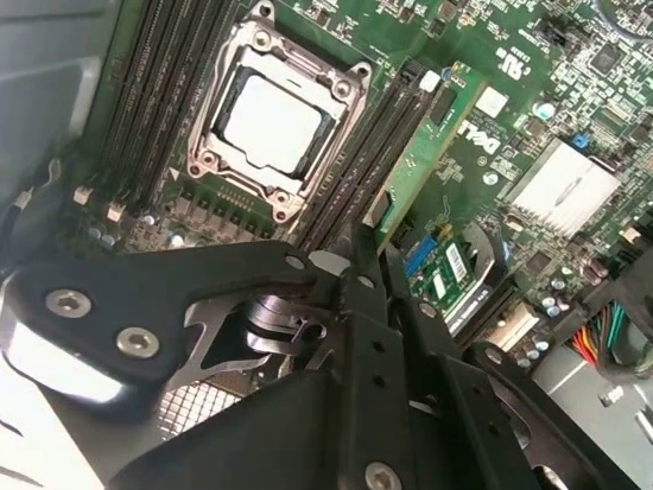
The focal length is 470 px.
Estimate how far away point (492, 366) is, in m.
0.12
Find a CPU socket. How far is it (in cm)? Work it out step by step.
Pixel: (280, 113)
Endpoints: (232, 183), (309, 52)
Apparent size = √((309 - 232)² + (183 - 52)²) = 152 px
Actual size ≈ 8.2 cm
Distance from the camera = focal length × actual size / apparent size = 470 × 8.2 / 152 = 25.4 cm
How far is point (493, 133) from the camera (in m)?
0.26
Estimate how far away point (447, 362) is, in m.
0.10
